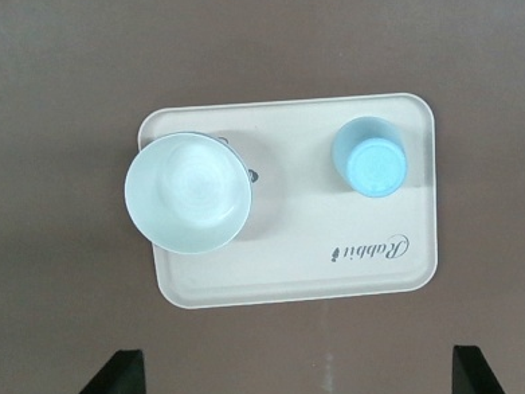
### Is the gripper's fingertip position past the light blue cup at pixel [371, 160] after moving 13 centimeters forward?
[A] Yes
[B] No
[B]

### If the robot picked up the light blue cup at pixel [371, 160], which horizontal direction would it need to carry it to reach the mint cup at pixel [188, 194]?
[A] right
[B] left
[B]

